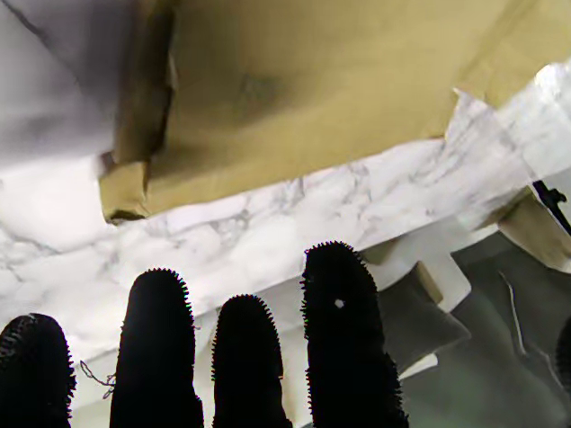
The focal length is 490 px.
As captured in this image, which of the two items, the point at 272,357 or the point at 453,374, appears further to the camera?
the point at 453,374

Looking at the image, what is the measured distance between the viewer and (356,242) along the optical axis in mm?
535

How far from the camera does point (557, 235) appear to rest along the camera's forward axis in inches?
44.64

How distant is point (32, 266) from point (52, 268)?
0.49 inches

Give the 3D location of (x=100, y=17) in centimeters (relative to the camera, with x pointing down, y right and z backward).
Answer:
(-4.7, -4.5, -12.0)

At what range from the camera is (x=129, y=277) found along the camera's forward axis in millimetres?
292

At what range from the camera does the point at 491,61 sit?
9.38 inches

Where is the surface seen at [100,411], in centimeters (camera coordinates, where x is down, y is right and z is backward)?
(26.8, -25.2, -63.1)

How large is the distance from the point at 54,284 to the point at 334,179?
0.570ft

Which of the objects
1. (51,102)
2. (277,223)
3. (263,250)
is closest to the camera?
(51,102)

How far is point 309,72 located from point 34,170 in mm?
100

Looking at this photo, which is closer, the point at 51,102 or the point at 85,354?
the point at 51,102

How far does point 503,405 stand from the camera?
86.4 centimetres

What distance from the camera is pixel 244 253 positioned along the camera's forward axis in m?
0.364

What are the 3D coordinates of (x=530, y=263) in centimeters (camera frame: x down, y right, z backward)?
(11.4, 53.9, -111.3)

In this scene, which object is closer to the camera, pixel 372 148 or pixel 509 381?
pixel 372 148

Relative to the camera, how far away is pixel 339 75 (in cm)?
19.3

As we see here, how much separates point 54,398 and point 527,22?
226 mm

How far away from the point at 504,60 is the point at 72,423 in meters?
0.636

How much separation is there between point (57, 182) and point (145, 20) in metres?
0.073

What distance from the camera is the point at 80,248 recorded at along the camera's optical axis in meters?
0.224

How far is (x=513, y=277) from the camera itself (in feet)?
3.537

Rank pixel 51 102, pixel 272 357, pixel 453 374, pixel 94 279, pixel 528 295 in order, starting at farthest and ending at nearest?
pixel 528 295 → pixel 453 374 → pixel 94 279 → pixel 51 102 → pixel 272 357
